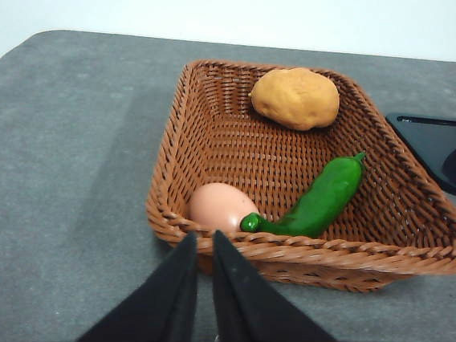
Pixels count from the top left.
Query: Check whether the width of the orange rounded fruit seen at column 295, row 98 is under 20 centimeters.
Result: yes
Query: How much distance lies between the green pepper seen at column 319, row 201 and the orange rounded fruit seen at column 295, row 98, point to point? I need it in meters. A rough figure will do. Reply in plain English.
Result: Between the green pepper seen at column 319, row 201 and the orange rounded fruit seen at column 295, row 98, the distance is 0.14 meters.
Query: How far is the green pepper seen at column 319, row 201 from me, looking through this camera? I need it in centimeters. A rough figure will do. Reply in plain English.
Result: The green pepper seen at column 319, row 201 appears at a camera distance of 27 centimeters.
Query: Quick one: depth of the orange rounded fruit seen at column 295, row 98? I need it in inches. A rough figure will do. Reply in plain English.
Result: The orange rounded fruit seen at column 295, row 98 has a depth from the camera of 15 inches.
